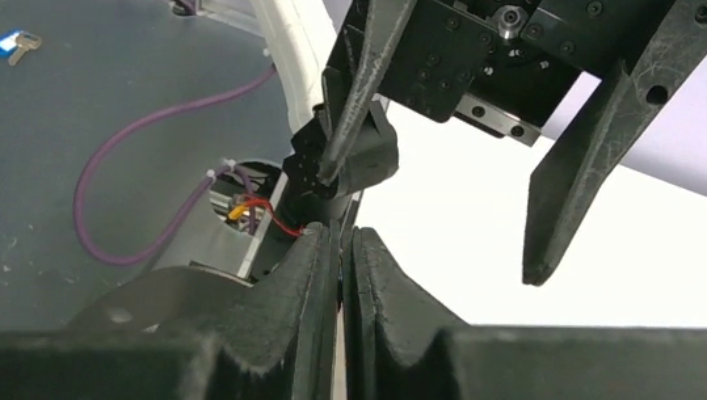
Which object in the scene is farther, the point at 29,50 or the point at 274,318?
the point at 29,50

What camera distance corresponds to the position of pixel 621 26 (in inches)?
8.48

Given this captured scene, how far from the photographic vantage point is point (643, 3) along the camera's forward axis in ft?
0.685

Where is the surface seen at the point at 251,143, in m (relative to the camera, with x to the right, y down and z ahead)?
(-0.114, -0.063, 0.631)

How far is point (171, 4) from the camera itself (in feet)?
2.434

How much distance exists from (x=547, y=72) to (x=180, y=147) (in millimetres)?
448

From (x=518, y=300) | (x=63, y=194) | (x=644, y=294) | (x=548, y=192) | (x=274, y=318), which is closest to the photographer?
(x=274, y=318)

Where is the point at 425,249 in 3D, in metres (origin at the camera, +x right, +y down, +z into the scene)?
(0.076, 0.052, 0.610)

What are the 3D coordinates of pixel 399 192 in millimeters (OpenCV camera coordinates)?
(52, -9, 650)

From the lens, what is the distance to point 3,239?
0.489m

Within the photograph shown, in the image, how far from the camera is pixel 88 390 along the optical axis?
0.106ft

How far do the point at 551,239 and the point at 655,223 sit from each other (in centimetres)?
63.0

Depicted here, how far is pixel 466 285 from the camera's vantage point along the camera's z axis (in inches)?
23.40

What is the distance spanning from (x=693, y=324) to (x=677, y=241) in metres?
0.120

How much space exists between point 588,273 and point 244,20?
53.3 cm

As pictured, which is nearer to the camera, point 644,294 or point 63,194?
point 63,194

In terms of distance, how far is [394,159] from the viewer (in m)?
0.503

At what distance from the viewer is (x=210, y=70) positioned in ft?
2.256

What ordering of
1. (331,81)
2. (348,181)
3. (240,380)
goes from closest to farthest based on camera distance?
(240,380) < (331,81) < (348,181)

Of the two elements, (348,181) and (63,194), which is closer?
(348,181)

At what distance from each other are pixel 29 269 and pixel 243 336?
1.572 feet

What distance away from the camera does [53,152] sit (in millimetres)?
555

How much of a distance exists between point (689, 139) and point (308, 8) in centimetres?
56.3
